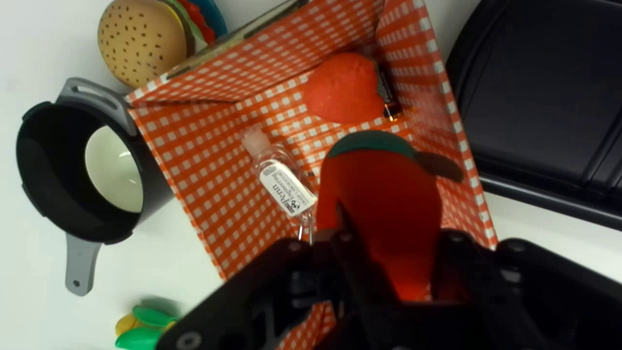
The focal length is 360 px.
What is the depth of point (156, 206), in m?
0.306
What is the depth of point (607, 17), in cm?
22.8
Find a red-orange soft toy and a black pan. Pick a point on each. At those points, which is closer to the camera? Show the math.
Red-orange soft toy: pixel (342, 87), depth ≈ 22.9 cm
Black pan: pixel (77, 170), depth ≈ 32.8 cm
Compare the depths: 22.9 < 32.8
Answer: red-orange soft toy
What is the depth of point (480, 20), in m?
0.230
